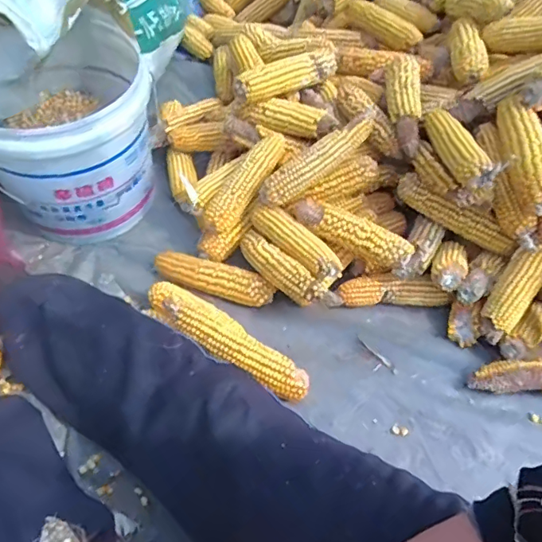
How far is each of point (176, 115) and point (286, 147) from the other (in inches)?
9.36

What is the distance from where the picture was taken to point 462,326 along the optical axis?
0.71 meters

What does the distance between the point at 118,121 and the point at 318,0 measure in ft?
1.98

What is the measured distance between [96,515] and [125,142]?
0.45 m

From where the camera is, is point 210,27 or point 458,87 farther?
point 210,27

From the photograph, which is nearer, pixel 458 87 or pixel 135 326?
pixel 135 326

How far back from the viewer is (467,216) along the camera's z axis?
0.70 m

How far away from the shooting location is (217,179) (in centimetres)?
76.9

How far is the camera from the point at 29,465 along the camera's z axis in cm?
51.9

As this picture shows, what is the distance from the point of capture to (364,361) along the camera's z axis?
0.70 meters

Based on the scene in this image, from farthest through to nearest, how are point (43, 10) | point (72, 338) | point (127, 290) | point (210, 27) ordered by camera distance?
1. point (210, 27)
2. point (127, 290)
3. point (72, 338)
4. point (43, 10)

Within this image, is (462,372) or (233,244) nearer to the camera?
(462,372)

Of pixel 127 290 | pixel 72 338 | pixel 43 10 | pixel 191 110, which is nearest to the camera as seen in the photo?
pixel 43 10

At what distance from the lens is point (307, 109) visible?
0.78 metres

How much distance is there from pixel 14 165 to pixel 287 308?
1.379ft

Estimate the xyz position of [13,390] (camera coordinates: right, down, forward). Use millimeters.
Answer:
(-338, 157, 653)

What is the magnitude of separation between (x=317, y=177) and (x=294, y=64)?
0.20m

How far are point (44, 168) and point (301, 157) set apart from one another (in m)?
0.35

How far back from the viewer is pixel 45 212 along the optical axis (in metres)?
0.73

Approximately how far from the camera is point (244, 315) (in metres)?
0.74

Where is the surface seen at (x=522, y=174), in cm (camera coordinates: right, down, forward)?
(31.9, -12.2, 62.5)

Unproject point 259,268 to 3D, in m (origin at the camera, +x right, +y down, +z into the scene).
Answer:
(-0.016, -0.004, 0.722)

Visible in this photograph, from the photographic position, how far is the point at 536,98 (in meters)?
0.64
